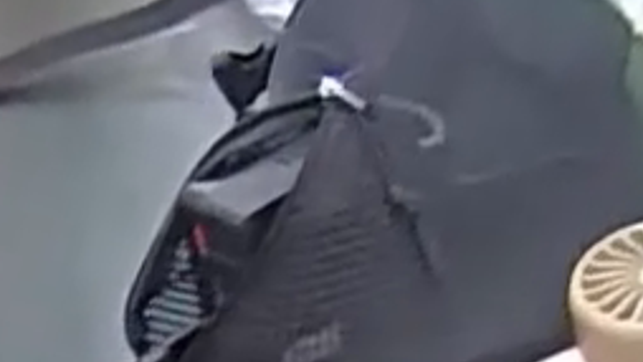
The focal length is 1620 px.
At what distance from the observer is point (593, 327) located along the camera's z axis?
1.548 feet

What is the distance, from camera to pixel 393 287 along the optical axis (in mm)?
516

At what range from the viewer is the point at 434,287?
1.694 ft

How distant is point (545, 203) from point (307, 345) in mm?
95

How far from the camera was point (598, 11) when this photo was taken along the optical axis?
0.66 metres

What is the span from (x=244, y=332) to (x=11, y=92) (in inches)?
11.72

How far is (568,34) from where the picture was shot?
2.078ft

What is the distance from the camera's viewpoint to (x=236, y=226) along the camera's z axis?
0.50 metres

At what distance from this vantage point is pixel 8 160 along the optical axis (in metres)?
0.80

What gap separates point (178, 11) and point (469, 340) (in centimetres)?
29.6

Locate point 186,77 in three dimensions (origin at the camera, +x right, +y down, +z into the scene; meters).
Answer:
(-0.061, -0.047, 0.739)

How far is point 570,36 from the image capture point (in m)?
0.63

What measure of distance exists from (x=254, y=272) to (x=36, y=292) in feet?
1.11

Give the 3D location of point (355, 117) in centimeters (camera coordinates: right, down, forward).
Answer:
(1.1, -2.1, 53.2)

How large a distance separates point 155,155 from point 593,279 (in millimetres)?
327

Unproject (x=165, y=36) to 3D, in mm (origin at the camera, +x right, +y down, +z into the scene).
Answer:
(-72, -66, 751)

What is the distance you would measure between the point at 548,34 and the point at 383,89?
3.46 inches

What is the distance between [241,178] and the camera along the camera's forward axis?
52.3cm
